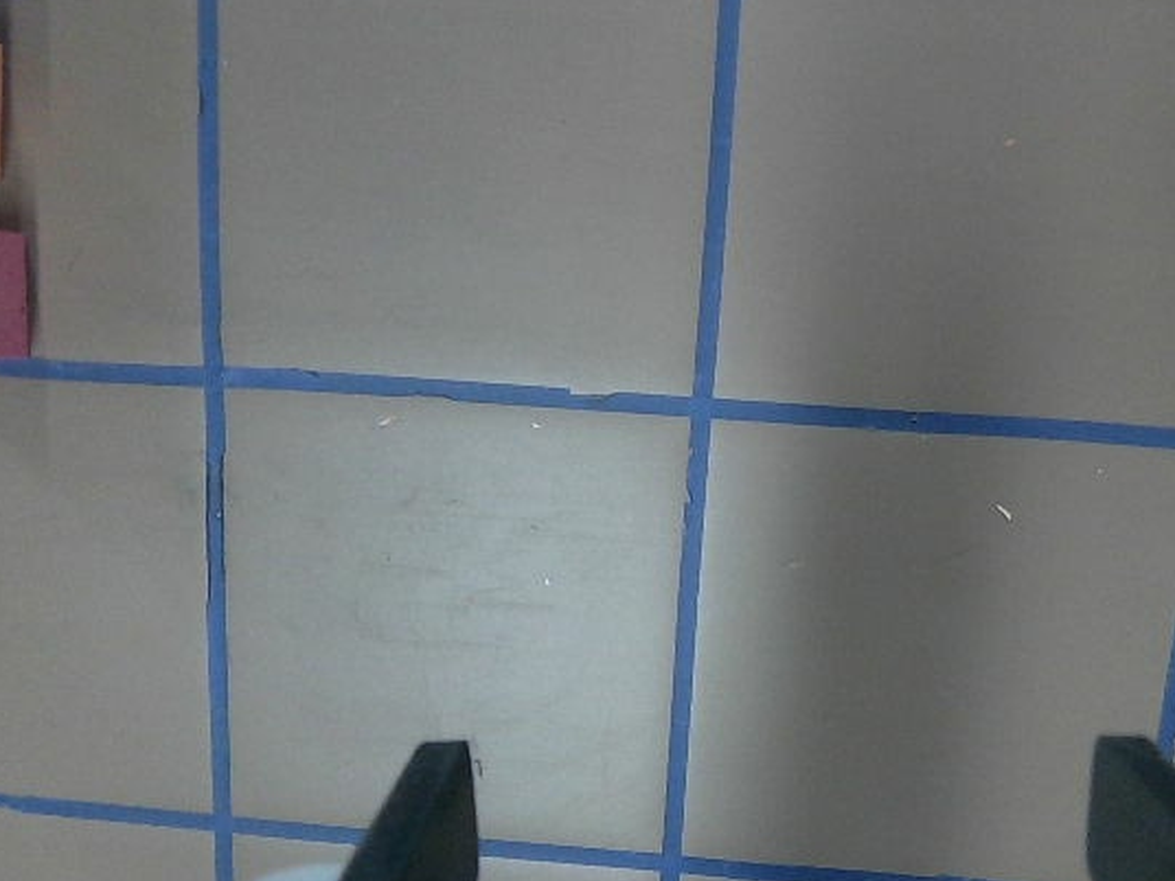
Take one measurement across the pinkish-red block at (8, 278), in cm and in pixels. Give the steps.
Physical span ~ 5.8 cm
Edge pixels: (8, 233), (8, 356)
Span in pixels = 356 - 233 = 123 px
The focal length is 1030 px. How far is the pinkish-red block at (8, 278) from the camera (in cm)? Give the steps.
Depth = focal length * physical span / span in pixels = 1030 * 5.8 / 123 = 48.6 cm
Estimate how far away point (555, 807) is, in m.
0.53
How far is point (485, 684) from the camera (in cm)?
52.3
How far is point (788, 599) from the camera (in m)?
0.51
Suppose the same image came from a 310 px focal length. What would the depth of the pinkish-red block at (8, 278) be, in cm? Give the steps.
Depth = focal length * physical span / span in pixels = 310 * 5.8 / 123 = 14.6 cm
